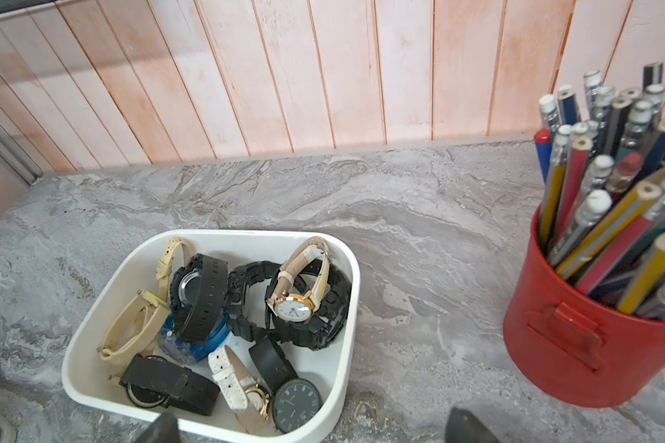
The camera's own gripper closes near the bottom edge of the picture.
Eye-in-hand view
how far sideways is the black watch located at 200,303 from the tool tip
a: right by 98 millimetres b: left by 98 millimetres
b

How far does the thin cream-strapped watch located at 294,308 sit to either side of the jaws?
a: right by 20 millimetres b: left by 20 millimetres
b

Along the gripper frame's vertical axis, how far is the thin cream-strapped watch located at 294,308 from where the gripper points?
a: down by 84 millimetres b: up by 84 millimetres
a

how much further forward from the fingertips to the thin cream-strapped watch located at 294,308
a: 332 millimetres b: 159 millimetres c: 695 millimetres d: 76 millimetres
b

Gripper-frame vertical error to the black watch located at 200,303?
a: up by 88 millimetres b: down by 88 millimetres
b

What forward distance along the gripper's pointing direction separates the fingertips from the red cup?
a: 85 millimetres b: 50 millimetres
a

